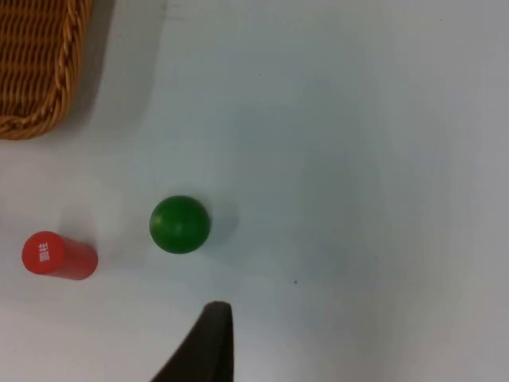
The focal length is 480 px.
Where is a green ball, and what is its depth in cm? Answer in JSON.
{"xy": [180, 223], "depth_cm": 34.3}
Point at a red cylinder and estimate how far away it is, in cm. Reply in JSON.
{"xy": [58, 255], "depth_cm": 31.9}
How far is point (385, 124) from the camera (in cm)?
39.2
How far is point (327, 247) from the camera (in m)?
0.37
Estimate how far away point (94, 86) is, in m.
0.41
